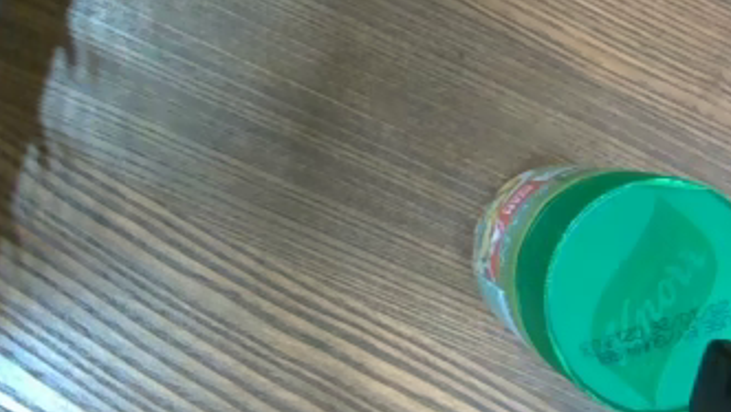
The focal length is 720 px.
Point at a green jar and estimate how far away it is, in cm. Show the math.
Pixel: (624, 263)
Opposite edges: (547, 362), (709, 188)
Size in pixels = √((709 − 547)² + (362 − 188)²) = 238 px
Real size ≈ 6.4 cm
Distance = focal length × real size / size in pixels = 720 × 6.4 / 238 = 19.4 cm
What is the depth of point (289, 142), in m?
0.273
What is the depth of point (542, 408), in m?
0.274
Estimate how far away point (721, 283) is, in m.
0.192
